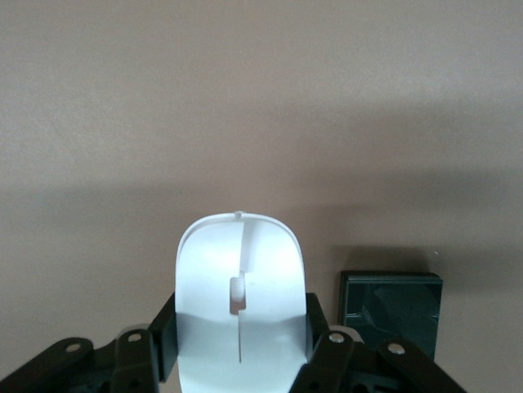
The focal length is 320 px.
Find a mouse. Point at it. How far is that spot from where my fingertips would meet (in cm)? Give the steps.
Where the fingertips would meet: at (244, 320), depth ≈ 16.4 cm
Mouse: at (240, 306), depth ≈ 13.1 cm
Ahead = object depth − fingertip depth = 13.1 − 16.4 = -3.3 cm
Right of the fingertips ≈ 0.1 cm
Down from the fingertips ≈ -1.8 cm
Total distance = √(ahead² + right² + down²) = √((-3.3)² + 0.1² + (-1.8)²) = 3.8 cm
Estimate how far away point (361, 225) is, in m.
0.236
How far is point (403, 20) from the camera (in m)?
0.217
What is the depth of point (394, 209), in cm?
23.5
